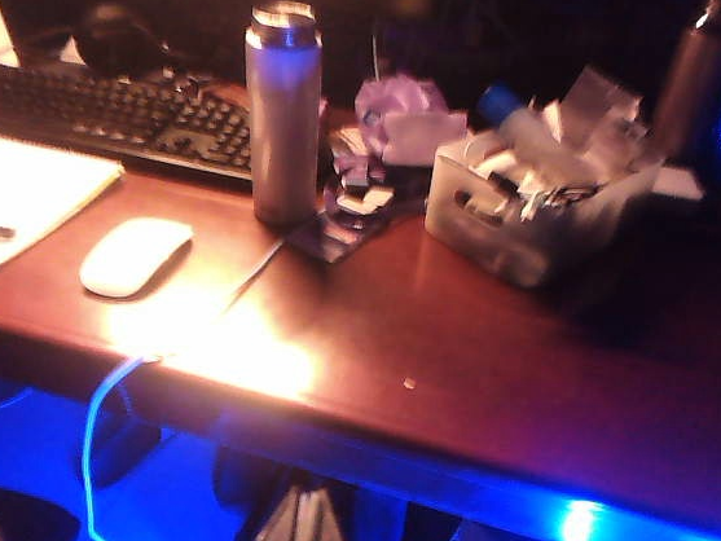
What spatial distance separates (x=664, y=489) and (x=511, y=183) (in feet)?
0.850

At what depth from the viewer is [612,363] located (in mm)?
472

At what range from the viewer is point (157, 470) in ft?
4.125

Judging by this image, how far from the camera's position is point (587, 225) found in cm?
54.8

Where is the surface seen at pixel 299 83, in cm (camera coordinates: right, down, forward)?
(-5.4, -16.6, 52.2)

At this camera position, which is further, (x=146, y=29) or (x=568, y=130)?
(x=146, y=29)

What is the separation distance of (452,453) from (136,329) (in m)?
0.259

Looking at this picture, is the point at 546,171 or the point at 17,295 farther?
the point at 546,171

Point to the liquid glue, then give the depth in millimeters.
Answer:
(526, 130), 597 millimeters

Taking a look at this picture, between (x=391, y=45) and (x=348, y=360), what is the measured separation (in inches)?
22.27

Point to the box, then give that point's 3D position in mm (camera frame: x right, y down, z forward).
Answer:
(499, 231), at (127, -36, 539)

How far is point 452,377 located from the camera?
44.7cm

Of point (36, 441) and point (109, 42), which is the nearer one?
point (109, 42)

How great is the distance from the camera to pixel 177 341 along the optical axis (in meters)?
0.458

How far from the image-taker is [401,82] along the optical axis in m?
0.712

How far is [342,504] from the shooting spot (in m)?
0.862

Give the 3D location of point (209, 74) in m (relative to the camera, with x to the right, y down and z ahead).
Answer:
(-0.226, -0.293, 0.879)

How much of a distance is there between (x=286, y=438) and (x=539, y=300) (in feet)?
0.843

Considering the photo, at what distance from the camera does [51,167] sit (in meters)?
0.640
